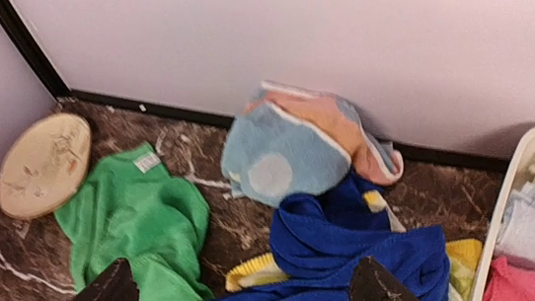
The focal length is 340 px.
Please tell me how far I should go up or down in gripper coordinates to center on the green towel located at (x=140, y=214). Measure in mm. Down by 180 mm
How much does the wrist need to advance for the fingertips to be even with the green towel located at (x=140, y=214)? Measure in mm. ~211 mm
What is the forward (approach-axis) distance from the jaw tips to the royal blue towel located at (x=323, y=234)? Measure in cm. ~14.5 cm
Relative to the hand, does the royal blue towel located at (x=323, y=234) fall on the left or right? Right
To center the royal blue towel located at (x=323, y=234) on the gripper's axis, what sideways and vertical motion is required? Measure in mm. Right by 72 mm / down by 139 mm
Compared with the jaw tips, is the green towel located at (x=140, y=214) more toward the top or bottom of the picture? Top
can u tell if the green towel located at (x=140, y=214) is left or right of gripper Left
